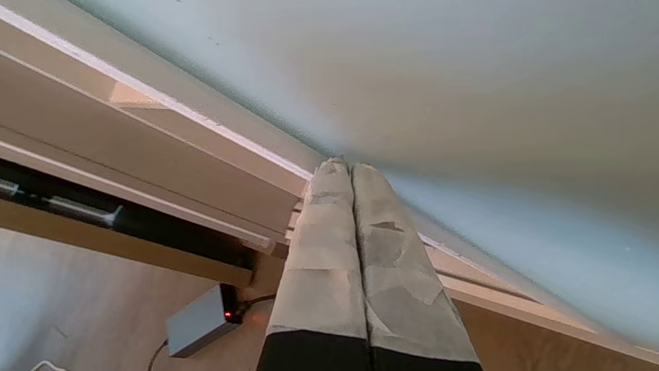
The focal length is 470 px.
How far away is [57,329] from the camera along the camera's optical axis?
1.627 meters

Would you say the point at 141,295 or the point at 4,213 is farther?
the point at 141,295

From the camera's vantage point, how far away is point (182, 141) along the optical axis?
83.5 centimetres

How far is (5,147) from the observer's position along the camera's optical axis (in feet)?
2.127

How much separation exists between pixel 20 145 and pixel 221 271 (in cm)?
51.5

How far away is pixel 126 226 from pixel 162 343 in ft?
1.406

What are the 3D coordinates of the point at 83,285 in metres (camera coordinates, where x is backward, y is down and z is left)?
(-1.620, 0.356, 0.877)

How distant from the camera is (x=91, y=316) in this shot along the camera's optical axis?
59.59 inches

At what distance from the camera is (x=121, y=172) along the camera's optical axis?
774mm

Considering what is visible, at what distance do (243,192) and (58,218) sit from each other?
13.18 inches

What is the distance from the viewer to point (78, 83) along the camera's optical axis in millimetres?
693

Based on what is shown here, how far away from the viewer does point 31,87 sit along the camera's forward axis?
662mm

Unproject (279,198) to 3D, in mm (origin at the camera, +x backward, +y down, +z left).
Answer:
(-997, 28, 108)

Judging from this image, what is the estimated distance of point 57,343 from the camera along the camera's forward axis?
1.597 meters

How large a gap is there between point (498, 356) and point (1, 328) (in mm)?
2068

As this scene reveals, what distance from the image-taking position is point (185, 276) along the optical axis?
1.291 meters

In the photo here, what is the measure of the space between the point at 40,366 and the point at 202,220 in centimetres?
122.6

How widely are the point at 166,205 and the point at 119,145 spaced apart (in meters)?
0.139

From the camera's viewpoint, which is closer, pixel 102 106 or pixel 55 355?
pixel 102 106

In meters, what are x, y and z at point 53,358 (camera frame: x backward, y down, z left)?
(-1.579, 0.607, 0.967)
